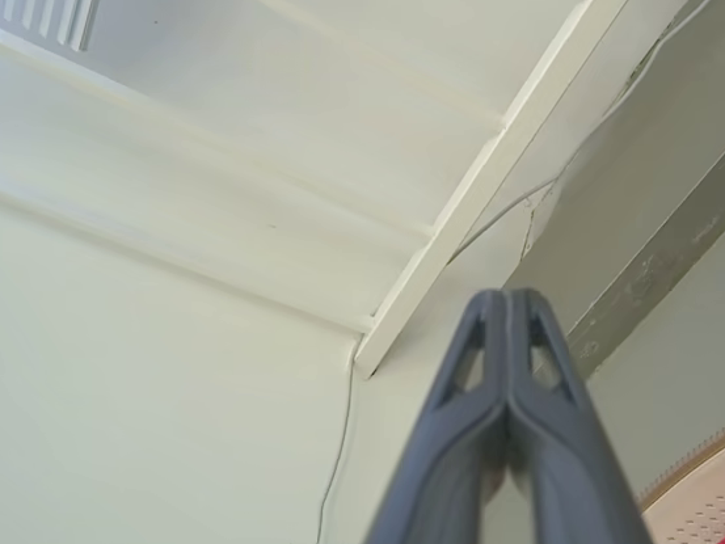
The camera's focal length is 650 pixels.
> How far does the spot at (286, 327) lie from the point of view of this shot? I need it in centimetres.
105.5
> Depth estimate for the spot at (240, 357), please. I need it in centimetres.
103.3
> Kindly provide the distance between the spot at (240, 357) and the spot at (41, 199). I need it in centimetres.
35.0
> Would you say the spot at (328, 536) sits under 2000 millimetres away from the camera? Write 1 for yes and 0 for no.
1
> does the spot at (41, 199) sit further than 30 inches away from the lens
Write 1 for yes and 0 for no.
1
